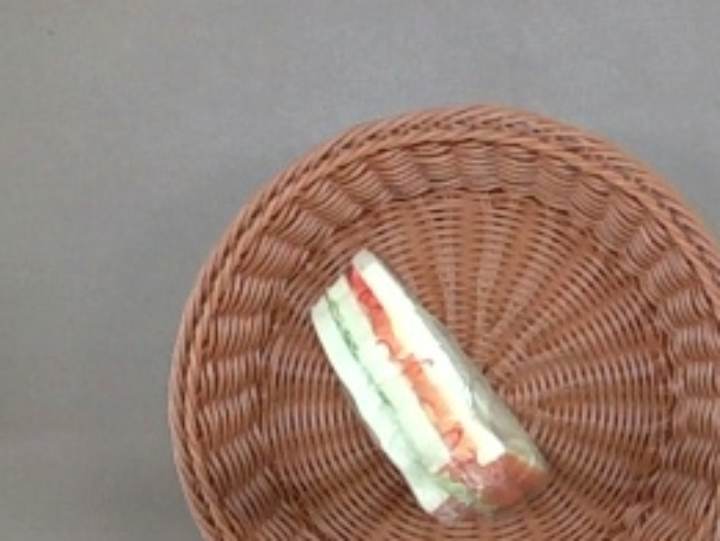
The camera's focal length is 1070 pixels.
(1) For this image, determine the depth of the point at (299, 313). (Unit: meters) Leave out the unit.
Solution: 0.576
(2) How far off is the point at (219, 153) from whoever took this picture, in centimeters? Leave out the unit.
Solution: 58.9
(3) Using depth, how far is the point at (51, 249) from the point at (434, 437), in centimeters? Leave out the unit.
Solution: 25.5
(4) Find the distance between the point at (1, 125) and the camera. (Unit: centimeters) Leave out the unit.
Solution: 60.0
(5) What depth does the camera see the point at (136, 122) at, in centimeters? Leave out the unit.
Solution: 59.3
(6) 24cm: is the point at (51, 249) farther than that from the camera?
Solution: yes
